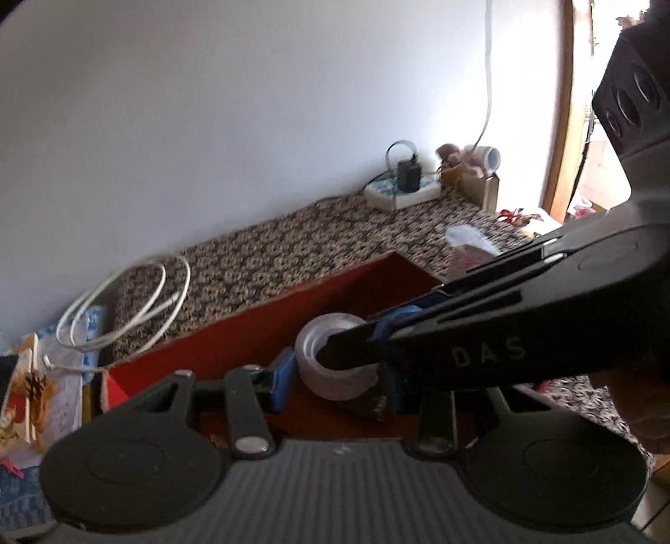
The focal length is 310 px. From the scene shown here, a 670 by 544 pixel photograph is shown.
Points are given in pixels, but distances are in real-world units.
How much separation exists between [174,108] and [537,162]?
137.4cm

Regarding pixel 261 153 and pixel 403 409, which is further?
pixel 261 153

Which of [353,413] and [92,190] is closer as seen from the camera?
[353,413]

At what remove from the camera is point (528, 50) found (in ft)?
2.534

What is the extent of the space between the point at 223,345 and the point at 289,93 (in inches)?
20.30

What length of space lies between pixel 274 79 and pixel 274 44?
76 millimetres

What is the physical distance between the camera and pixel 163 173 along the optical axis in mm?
488

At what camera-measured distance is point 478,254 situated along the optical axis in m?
0.418

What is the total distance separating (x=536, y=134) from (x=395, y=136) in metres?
0.792

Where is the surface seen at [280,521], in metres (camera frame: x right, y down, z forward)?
(-0.011, 0.040, 0.039)

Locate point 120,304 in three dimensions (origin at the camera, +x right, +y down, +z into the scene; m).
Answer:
(-0.390, 0.046, 0.438)

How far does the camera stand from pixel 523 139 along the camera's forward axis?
0.998 metres

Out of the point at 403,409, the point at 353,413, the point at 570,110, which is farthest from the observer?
the point at 570,110

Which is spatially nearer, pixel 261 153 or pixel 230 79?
pixel 230 79

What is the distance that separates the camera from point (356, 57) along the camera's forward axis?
1.816ft

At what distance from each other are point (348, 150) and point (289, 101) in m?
0.183

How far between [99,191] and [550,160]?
1.683 meters

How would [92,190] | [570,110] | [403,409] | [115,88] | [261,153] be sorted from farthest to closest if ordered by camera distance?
[570,110]
[261,153]
[92,190]
[115,88]
[403,409]

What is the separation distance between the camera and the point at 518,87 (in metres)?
0.843

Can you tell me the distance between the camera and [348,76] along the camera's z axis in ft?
1.877

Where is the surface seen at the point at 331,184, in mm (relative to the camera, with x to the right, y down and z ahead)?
(-31, -217, 700)

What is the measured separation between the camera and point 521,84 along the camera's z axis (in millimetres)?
841

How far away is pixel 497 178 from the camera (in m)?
0.657
